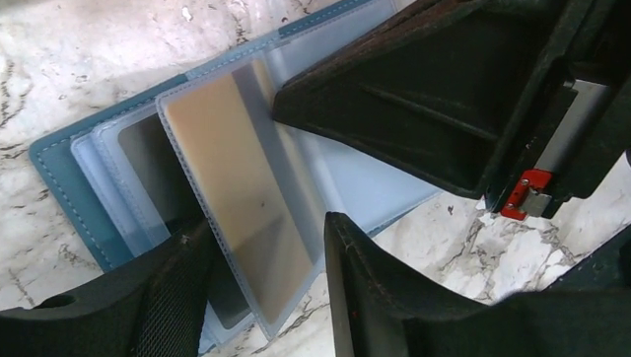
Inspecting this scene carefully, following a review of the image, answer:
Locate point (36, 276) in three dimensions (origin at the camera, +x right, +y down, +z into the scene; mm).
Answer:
(-95, 33, 140)

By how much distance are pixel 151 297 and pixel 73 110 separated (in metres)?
0.090

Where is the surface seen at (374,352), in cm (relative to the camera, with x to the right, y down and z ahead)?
(0.9, 2.7, 6.9)

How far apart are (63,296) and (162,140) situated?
7.6cm

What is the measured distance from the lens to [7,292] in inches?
5.36

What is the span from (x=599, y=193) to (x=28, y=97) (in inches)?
13.73

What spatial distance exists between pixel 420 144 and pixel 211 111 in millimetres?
74

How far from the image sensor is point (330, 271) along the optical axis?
0.406 feet

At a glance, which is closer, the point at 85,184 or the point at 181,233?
the point at 181,233

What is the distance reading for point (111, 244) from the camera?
14.8 centimetres

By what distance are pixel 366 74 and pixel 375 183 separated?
0.067m

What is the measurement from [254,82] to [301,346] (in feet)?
0.406

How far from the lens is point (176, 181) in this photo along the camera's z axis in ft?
0.488

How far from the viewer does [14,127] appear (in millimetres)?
130

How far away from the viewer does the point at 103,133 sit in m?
0.133

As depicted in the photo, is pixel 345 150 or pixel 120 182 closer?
pixel 120 182

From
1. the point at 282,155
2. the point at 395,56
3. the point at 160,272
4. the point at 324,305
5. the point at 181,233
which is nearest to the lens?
the point at 160,272

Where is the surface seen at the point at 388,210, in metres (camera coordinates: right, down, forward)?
(0.034, 0.015, 0.205)

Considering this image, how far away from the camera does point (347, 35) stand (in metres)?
0.182

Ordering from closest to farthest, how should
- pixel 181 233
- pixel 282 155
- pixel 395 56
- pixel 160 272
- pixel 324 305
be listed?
pixel 160 272
pixel 181 233
pixel 395 56
pixel 282 155
pixel 324 305

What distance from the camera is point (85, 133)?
13.6cm

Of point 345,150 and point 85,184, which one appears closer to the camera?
point 85,184

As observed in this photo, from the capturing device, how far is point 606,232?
1.078ft
